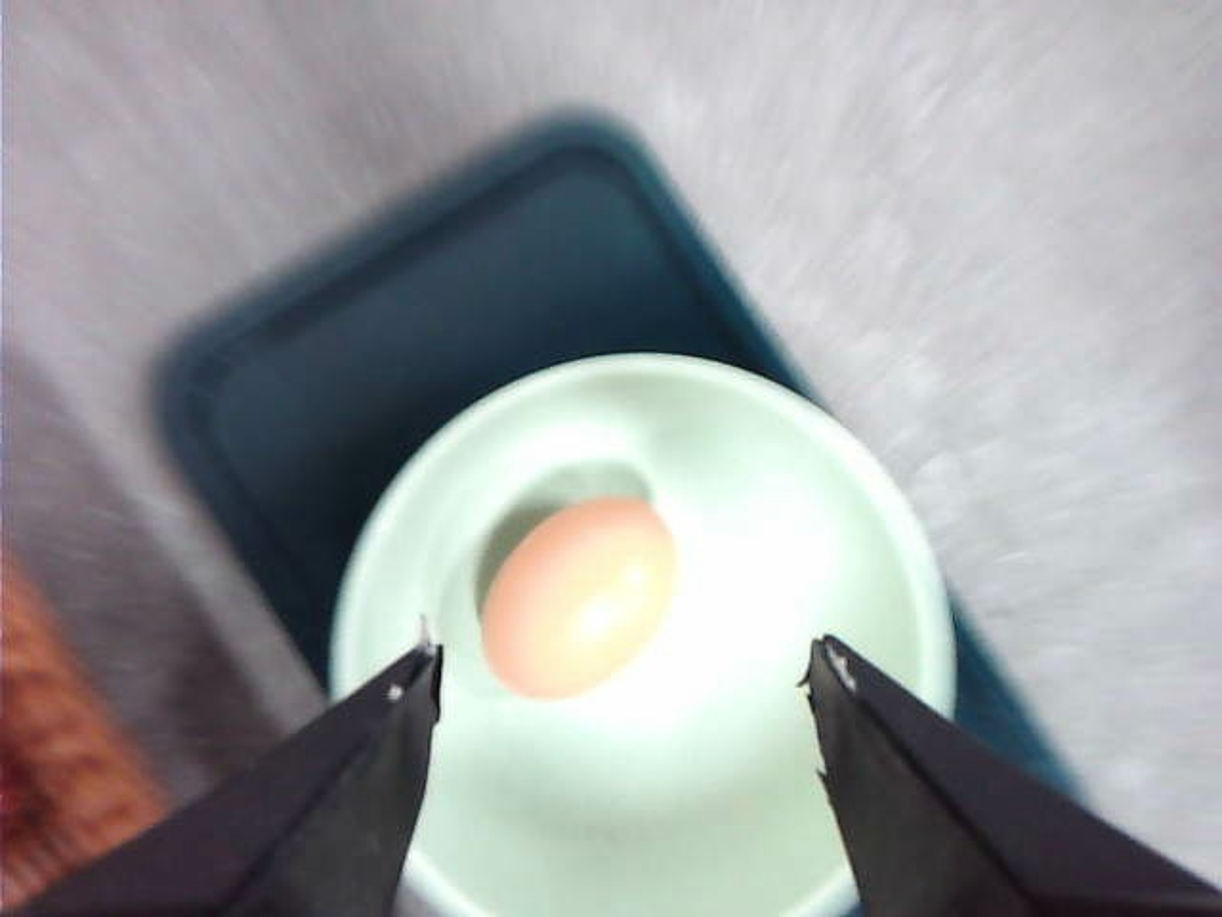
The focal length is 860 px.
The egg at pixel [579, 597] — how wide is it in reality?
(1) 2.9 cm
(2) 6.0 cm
2
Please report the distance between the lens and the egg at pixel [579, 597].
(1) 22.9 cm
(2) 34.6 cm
1
